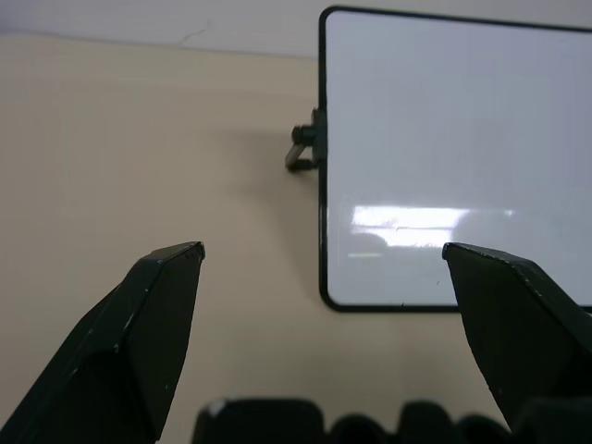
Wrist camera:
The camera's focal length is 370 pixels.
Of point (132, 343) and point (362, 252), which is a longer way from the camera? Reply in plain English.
Of point (132, 343) and point (362, 252), the more distant from the viewpoint is point (362, 252).
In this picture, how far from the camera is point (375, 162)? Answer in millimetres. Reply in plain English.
The range from the camera to point (375, 162) is 219 millimeters.
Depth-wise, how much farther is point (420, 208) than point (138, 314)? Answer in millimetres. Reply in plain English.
Subtracting the depth of point (138, 314) from that of point (420, 208) gives 155 millimeters.
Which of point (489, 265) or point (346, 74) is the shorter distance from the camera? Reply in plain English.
Comparing point (489, 265) and point (346, 74), the smaller distance from the camera belongs to point (489, 265).
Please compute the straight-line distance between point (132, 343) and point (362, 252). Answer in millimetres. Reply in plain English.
The real-world distance between point (132, 343) and point (362, 252) is approximately 163 millimeters.
